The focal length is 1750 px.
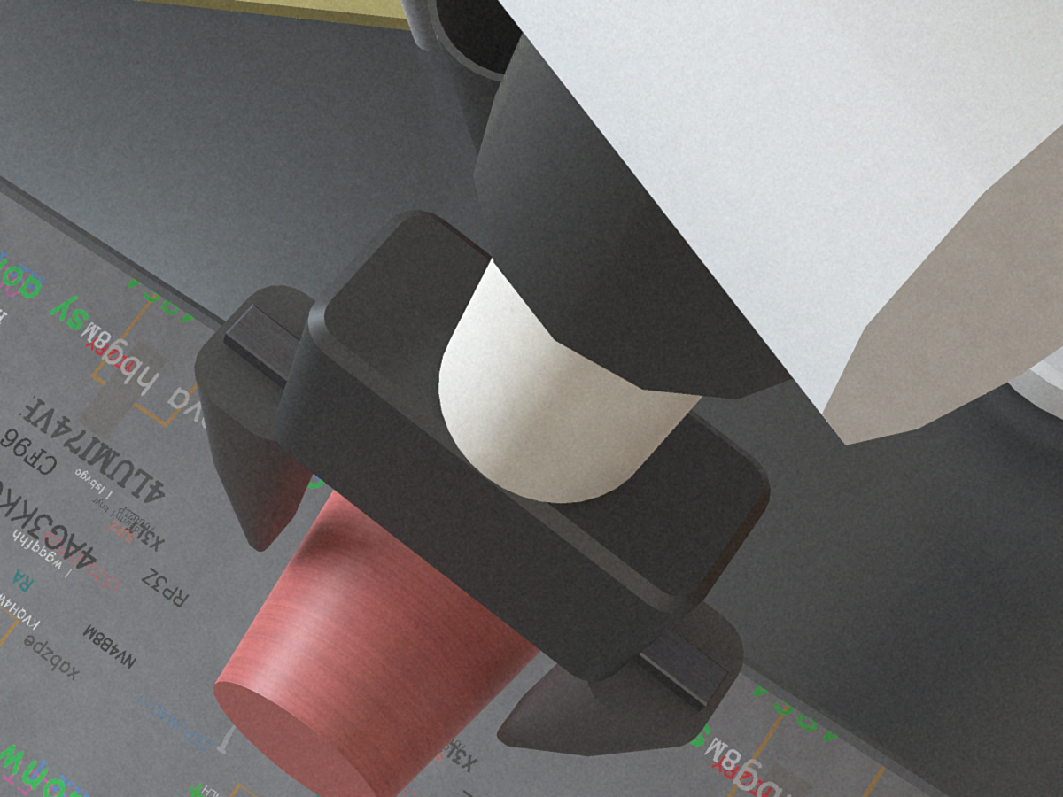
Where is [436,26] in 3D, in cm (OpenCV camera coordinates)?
(-3.4, -13.4, 63.0)

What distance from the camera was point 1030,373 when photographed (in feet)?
2.07

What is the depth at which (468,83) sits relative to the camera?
0.64 meters

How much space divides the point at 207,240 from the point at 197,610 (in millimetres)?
635

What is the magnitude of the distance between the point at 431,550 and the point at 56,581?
1.02 metres

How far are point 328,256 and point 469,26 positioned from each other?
4.30 inches

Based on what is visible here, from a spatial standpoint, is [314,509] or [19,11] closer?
[19,11]

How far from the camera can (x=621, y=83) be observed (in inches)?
7.27

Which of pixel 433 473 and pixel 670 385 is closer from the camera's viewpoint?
pixel 670 385

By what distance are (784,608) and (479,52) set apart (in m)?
0.25

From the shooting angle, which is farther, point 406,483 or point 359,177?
point 359,177

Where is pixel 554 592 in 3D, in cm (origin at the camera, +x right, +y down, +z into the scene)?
(0.5, 3.8, 34.6)

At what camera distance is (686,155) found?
0.590 ft

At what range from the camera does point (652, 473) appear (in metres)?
0.33

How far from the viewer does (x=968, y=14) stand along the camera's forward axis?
0.503ft

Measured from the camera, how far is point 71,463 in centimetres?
135.8

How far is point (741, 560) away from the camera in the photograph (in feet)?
2.13

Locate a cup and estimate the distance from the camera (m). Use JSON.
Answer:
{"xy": [364, 661], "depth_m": 0.447}
